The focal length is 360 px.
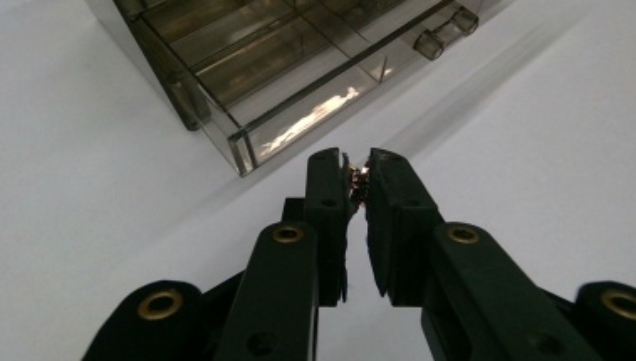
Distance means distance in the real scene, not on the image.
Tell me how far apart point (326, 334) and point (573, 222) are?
0.419 feet

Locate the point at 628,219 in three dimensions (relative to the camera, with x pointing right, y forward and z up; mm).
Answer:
(147, 166, -18)

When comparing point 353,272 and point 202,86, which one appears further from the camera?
point 353,272

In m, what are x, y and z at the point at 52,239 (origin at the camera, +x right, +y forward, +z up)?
(-0.126, 0.175, -0.028)

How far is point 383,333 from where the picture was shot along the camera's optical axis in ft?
0.494

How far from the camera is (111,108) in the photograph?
0.700 feet

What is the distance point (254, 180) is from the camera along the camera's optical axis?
0.188 metres

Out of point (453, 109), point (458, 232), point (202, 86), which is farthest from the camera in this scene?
point (453, 109)

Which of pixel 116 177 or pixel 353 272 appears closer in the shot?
pixel 353 272

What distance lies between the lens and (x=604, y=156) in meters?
0.184

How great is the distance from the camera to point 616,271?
0.511 feet

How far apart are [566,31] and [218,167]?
23.5cm

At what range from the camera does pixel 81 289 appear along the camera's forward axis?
0.537 ft

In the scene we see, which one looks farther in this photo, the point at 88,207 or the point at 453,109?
the point at 453,109

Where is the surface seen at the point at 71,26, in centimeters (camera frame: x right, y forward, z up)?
(-16.8, 24.8, 10.5)

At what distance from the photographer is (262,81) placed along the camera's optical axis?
213 mm

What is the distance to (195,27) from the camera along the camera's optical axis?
16.3cm

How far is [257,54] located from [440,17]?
96 millimetres

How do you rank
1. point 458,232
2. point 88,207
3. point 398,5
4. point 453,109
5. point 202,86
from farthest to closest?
point 398,5, point 453,109, point 88,207, point 202,86, point 458,232

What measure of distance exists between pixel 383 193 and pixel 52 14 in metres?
0.287

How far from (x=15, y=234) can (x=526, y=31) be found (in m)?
0.311

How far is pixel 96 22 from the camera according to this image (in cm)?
25.0

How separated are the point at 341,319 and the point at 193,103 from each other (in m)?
0.125
